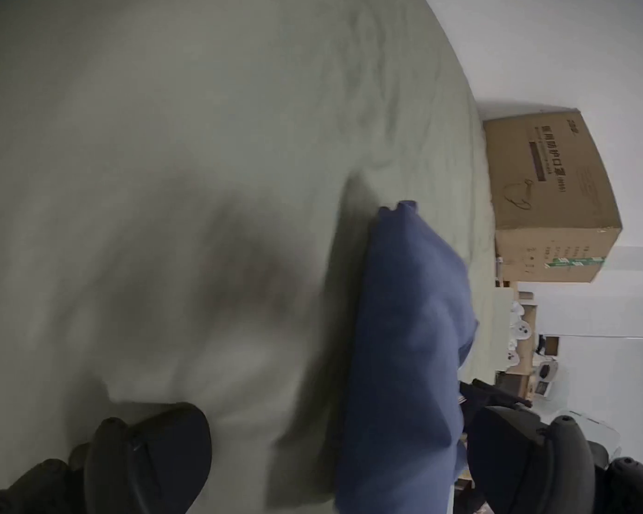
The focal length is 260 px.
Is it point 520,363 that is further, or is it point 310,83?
point 520,363

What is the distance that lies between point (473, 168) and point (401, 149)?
0.404 metres

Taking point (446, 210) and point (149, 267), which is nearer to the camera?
point (149, 267)

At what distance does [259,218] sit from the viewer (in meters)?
0.094

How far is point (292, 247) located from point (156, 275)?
53 millimetres

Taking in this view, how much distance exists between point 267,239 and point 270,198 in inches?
0.61

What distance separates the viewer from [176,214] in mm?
71

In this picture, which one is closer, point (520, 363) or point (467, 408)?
point (467, 408)

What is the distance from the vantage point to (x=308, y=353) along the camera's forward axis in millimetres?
110

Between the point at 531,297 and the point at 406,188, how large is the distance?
3.089 metres

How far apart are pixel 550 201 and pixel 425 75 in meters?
0.768

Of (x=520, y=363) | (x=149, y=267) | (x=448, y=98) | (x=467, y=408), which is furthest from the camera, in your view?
(x=520, y=363)

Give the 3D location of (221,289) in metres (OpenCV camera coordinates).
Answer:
(-0.033, 0.010, 0.082)

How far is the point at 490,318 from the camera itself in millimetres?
649

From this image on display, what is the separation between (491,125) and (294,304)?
4.275ft

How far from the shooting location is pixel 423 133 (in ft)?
0.783

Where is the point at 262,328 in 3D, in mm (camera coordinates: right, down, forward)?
(-22, 26, 93)

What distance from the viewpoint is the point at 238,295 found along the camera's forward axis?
0.285 ft

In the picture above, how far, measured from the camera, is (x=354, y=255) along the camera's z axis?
0.451ft

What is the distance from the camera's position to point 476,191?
484mm

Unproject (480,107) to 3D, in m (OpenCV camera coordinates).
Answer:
(0.684, -0.698, 0.929)

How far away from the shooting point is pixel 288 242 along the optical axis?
104 mm

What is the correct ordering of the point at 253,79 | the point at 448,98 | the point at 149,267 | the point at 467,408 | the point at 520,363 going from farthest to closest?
1. the point at 520,363
2. the point at 448,98
3. the point at 467,408
4. the point at 253,79
5. the point at 149,267
